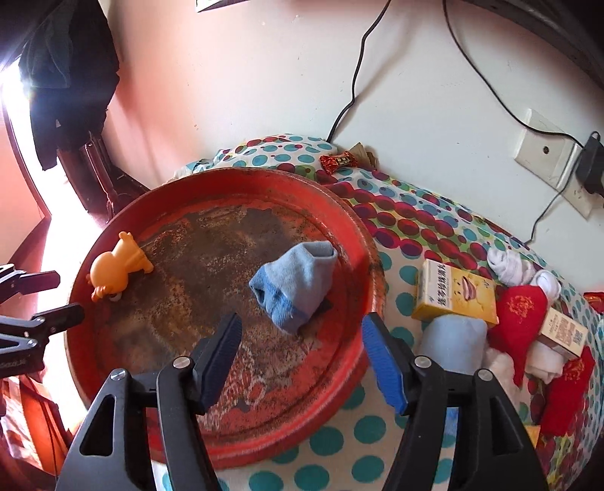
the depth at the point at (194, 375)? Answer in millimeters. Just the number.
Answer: 64
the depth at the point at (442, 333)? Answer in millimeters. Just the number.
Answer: 151
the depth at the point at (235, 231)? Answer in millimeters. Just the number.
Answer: 260
